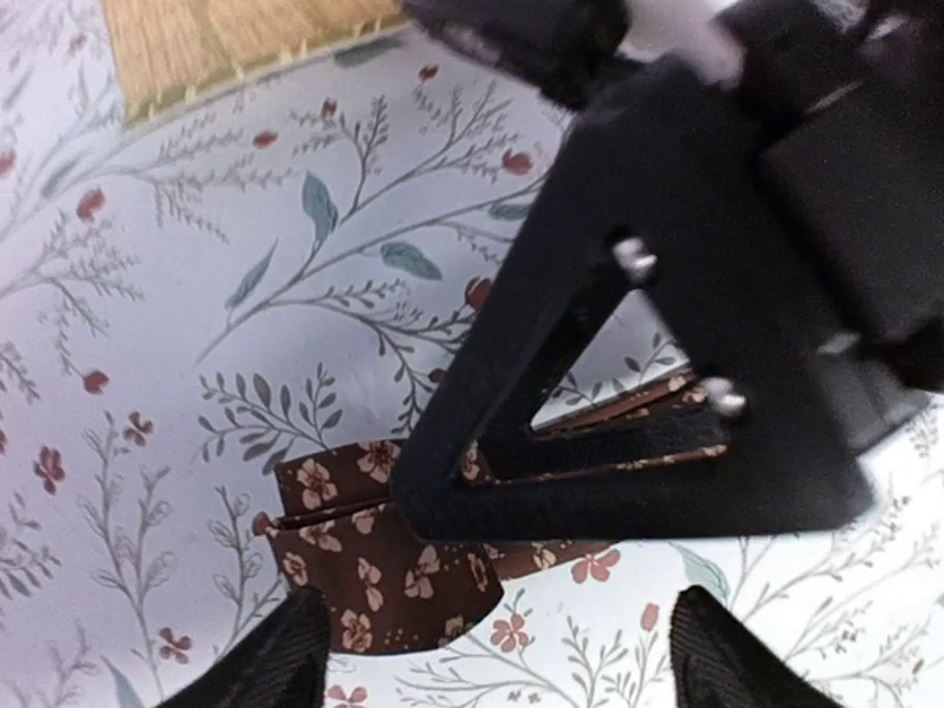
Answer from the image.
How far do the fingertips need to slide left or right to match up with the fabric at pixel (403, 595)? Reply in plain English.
The left/right displacement of the fabric at pixel (403, 595) relative to the tool tip is 2.2 cm left.
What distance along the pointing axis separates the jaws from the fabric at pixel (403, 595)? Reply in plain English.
To be level with the fabric at pixel (403, 595), the gripper must still advance 1.5 cm.
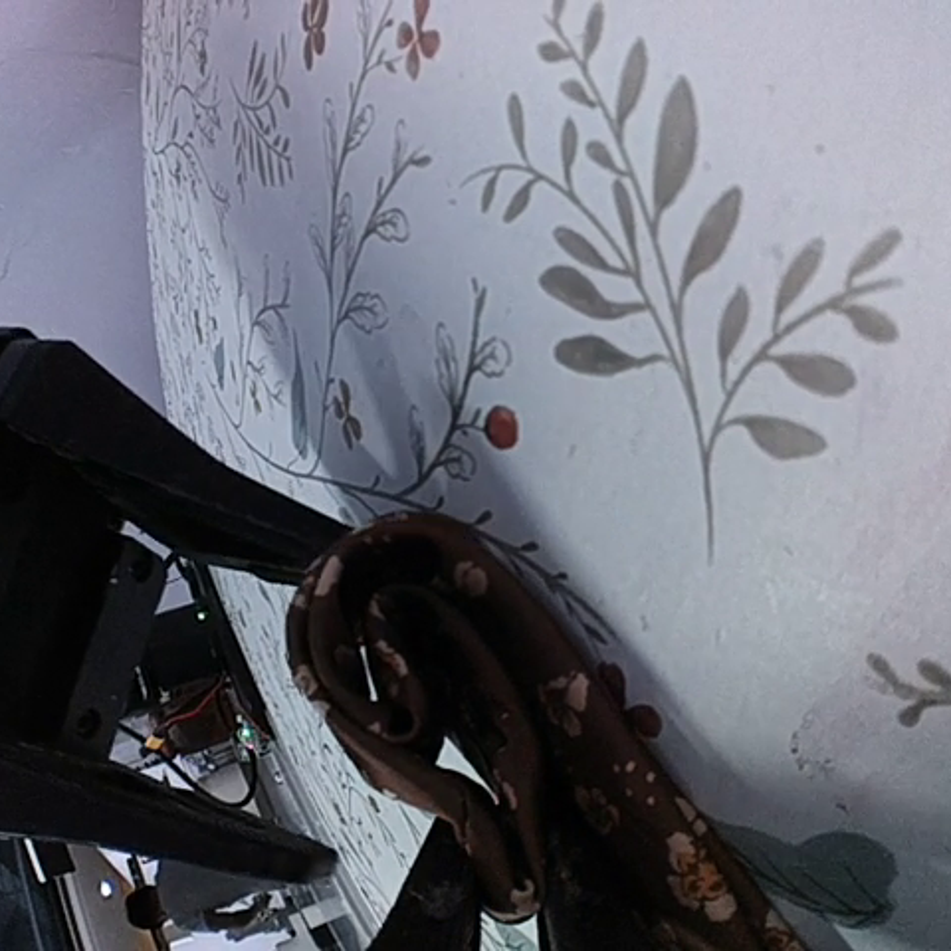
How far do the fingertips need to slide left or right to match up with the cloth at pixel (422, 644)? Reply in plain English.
The left/right displacement of the cloth at pixel (422, 644) relative to the tool tip is 1.2 cm left.
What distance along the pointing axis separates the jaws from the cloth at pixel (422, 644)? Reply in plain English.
To be level with the cloth at pixel (422, 644), the gripper must still advance 0.9 cm.
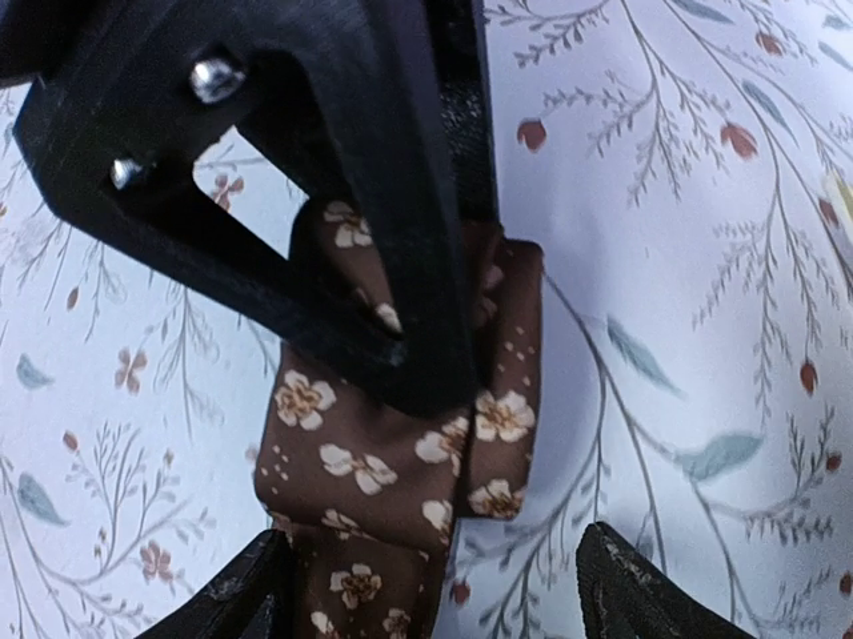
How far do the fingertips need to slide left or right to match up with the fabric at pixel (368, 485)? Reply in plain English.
The left/right displacement of the fabric at pixel (368, 485) relative to the tool tip is 1.2 cm left.
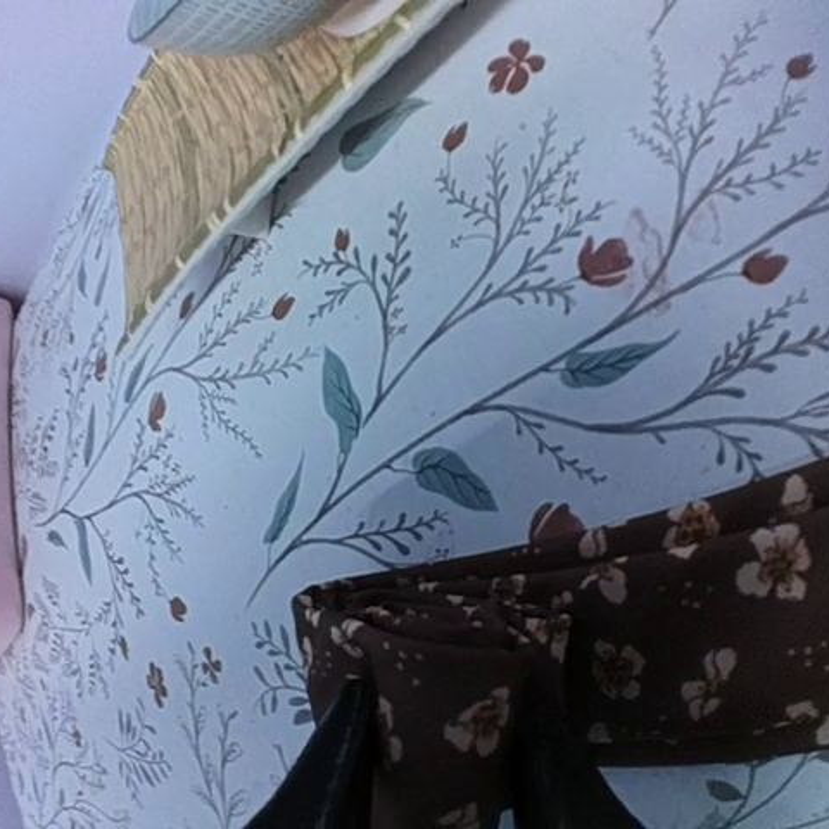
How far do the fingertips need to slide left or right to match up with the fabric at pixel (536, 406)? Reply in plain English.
The left/right displacement of the fabric at pixel (536, 406) relative to the tool tip is 1.8 cm right.
